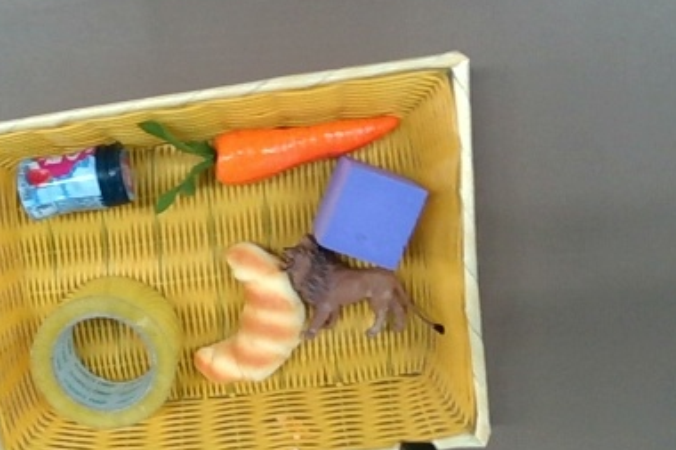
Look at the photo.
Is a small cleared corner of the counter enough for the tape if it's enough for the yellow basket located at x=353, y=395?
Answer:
Yes.
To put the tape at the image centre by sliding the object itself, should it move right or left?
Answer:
Right.
